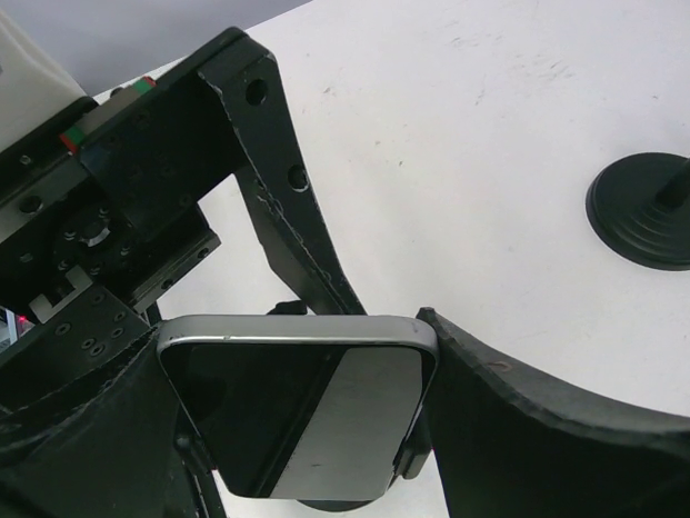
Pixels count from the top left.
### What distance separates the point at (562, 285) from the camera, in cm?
42.0

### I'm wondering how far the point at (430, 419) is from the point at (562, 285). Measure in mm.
328

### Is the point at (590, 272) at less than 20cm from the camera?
no

